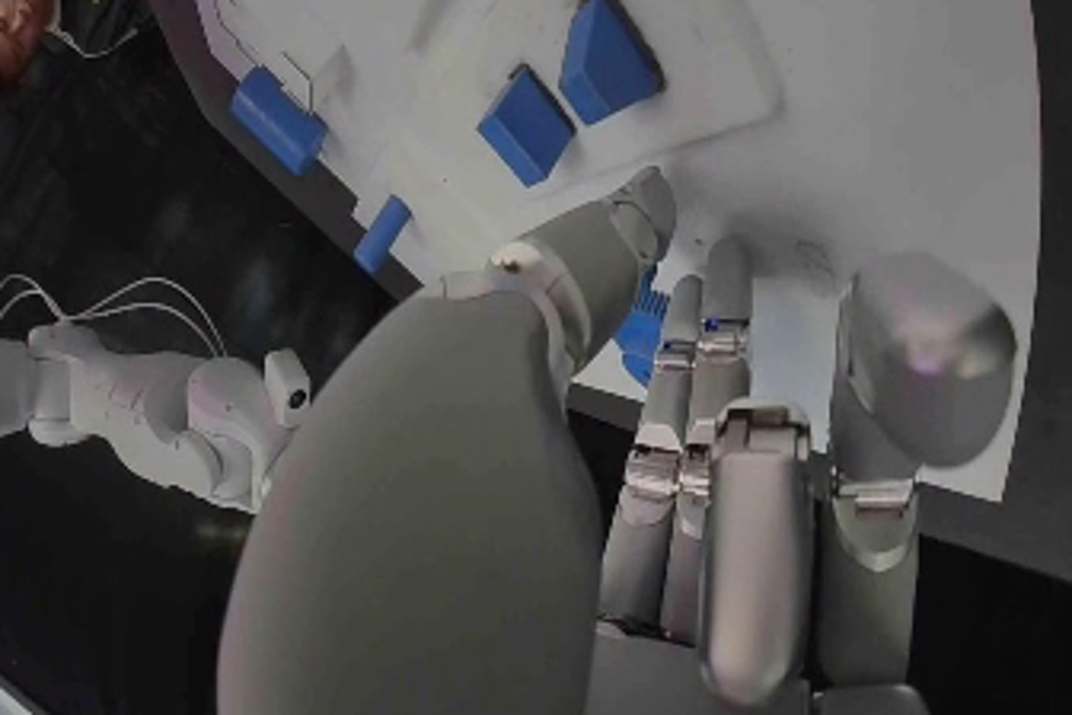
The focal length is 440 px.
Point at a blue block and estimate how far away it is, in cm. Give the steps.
Location: (524, 126)
Edges: (498, 97), (559, 158)
Size in the image = √((559 − 498)² + (158 − 97)²) = 86 px
True size ≈ 2.2 cm
Depth = focal length × true size / size in the image = 440 × 2.2 / 86 = 11.3 cm
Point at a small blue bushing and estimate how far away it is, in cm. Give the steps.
Location: (604, 68)
Edges: (574, 21), (627, 104)
Size in the image = √((627 − 574)² + (104 − 21)²) = 98 px
True size ≈ 1.9 cm
Depth = focal length × true size / size in the image = 440 × 1.9 / 98 = 8.5 cm
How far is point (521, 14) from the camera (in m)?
0.093
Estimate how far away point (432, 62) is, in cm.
14.0
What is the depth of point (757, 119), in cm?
8.5
